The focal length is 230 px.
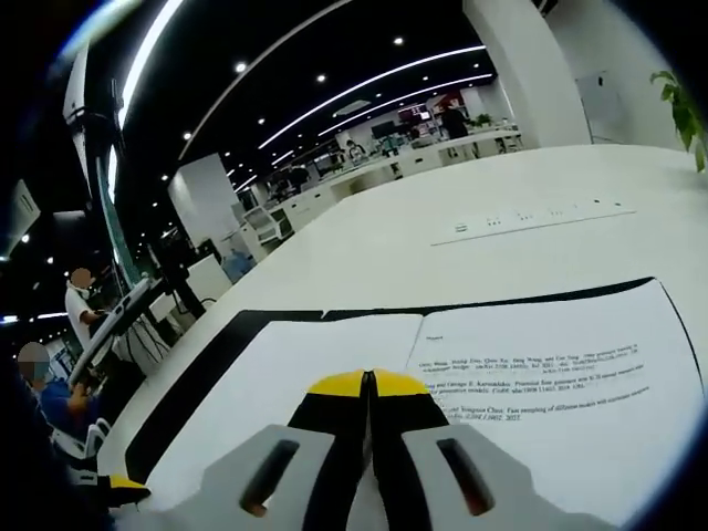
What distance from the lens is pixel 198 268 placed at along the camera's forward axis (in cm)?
152.1

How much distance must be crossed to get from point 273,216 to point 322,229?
8.877 feet

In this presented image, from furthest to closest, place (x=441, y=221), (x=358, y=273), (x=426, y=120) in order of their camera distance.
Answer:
1. (x=426, y=120)
2. (x=441, y=221)
3. (x=358, y=273)

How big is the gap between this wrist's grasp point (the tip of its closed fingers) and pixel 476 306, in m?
0.087

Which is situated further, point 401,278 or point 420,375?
point 401,278

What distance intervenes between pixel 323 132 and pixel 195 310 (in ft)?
19.242

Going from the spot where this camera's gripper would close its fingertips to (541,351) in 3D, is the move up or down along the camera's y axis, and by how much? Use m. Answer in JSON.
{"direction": "up", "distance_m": 0.021}

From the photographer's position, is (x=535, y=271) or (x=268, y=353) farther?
(x=268, y=353)

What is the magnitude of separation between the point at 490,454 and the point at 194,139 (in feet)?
15.347

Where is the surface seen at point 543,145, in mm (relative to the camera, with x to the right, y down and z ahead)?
(1767, -1236, 1520)

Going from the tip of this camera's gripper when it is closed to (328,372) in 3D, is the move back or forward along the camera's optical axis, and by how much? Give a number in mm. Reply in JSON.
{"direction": "forward", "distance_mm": 22}

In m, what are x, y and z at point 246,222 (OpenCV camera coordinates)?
(-1.676, -0.698, 3.002)

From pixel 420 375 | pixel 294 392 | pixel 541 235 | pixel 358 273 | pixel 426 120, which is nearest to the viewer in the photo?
pixel 420 375

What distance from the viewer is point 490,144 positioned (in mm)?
3406

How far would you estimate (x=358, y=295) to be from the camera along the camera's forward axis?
0.231m

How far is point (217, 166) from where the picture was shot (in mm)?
3786

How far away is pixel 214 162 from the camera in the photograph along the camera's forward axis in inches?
146.31

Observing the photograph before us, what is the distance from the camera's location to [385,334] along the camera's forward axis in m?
0.156

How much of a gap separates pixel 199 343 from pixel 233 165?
231.66 inches

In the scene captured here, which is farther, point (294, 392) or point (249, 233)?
point (249, 233)

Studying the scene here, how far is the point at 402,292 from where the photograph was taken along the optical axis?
206mm

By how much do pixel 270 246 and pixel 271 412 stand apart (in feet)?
10.506

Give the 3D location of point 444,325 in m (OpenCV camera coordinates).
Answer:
(0.051, 0.034, 0.139)

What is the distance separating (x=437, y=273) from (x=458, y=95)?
6.732 m

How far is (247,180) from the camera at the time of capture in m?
4.961

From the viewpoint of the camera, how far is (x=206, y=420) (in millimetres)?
138

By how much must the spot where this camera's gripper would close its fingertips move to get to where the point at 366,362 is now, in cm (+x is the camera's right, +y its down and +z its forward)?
(-0.2, -0.4, 1.6)
